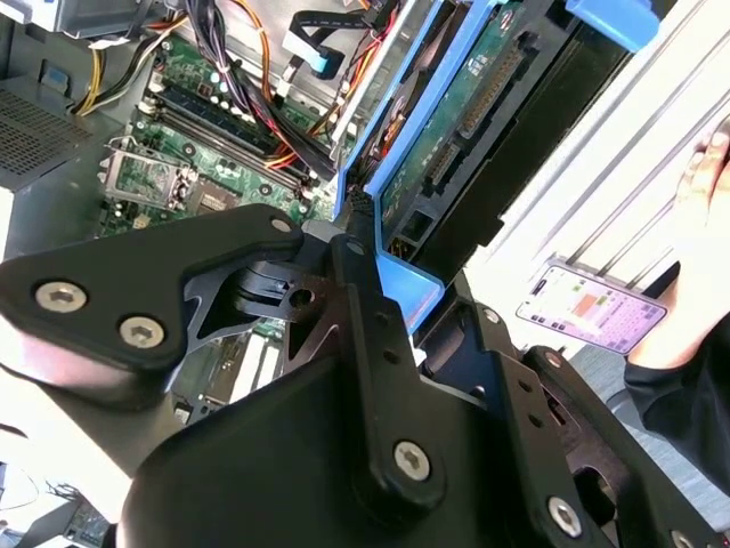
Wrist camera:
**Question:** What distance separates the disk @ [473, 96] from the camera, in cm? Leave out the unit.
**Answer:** 12

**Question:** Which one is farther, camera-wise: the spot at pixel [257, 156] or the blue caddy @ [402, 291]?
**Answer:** spot at pixel [257, 156]

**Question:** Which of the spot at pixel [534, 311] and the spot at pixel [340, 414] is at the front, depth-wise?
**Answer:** spot at pixel [340, 414]

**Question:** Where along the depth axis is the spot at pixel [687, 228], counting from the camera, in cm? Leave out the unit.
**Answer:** 44

